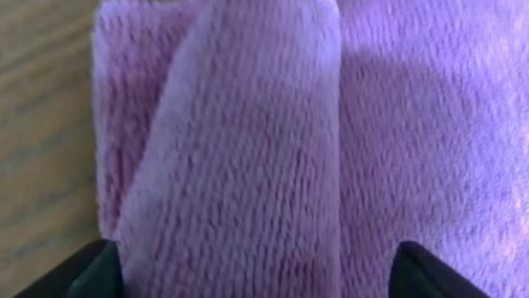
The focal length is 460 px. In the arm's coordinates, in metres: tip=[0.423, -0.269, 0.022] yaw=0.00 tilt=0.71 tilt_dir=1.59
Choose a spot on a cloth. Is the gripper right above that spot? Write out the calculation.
Cloth: at (436, 98)
Going straight down, the gripper lands at: (247, 264)
Offset right in the image ≈ 0.051 m
Offset up in the image ≈ 0.042 m
Image right, in the arm's axes = (cos(yaw), sin(yaw)) = (cos(0.00), sin(0.00)) = (1.000, 0.000)
Image up, in the arm's axes = (-sin(yaw), cos(yaw)) = (0.000, 1.000)
Move = offset right × image right + offset up × image up = 0.051 × (1.000, 0.000) + 0.042 × (0.000, 1.000) = (0.051, 0.042) m
Goal = tip + move = (0.423, -0.269) + (0.051, 0.042) = (0.474, -0.227) m
Length of the move = √(0.051² + 0.042²) = 0.066 m
Lined up (within 0.02 m)? 0.066 ≥ 0.02, so no
